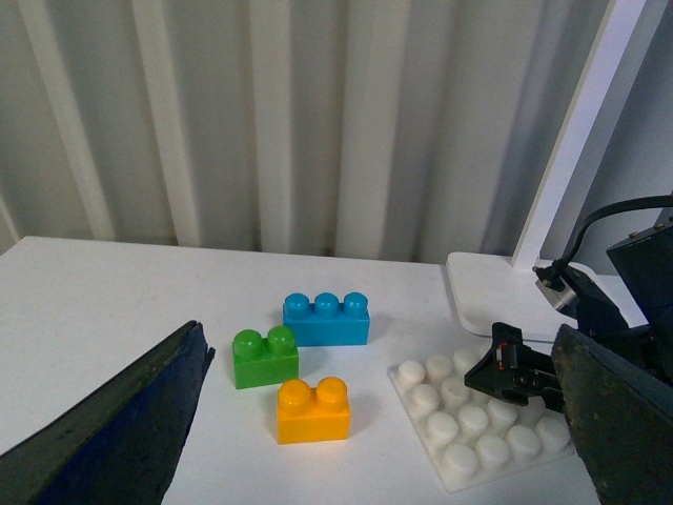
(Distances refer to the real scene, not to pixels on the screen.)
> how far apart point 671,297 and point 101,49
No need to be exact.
Between point 671,297 and point 101,49, the distance is 674 mm.
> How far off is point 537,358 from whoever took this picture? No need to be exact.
The depth at point 537,358 is 332 mm.
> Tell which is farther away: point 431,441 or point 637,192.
Comparing how far point 431,441 and point 637,192 are from the camera, the farther is point 637,192.
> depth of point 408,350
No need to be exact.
The depth of point 408,350 is 495 mm.
